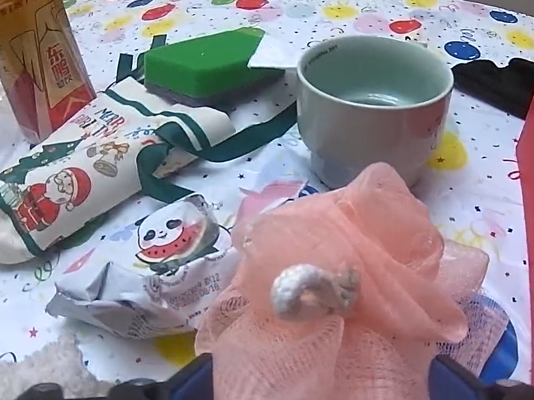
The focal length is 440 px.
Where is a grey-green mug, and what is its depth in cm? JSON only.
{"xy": [394, 108], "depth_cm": 19.2}
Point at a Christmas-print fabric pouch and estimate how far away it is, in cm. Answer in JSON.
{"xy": [118, 148], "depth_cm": 23.7}
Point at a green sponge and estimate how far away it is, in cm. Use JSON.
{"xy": [197, 71], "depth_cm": 26.1}
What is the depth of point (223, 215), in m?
0.244
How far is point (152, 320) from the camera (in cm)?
16.6
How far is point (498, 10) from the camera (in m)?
0.474
